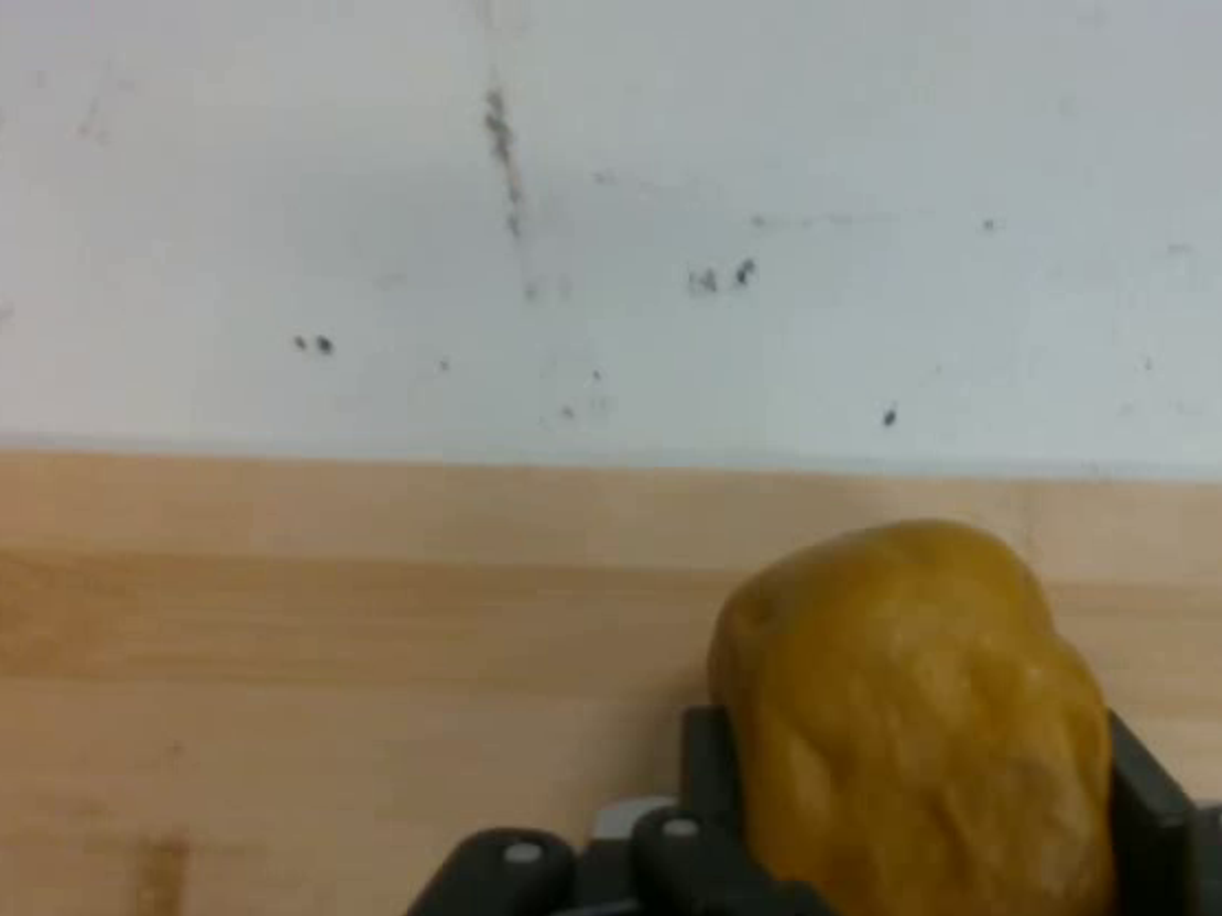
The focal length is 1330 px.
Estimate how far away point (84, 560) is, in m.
0.24
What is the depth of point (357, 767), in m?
0.23
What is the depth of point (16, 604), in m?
0.24
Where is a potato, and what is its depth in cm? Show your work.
Location: (921, 738)
Edges: (739, 761), (1108, 742)
Span in pixels = √((1108 − 739)² + (761 − 742)²) = 369 px
Physical span ≈ 4.3 cm
Depth = focal length × physical span / span in pixels = 1330 × 4.3 / 369 = 15.5 cm
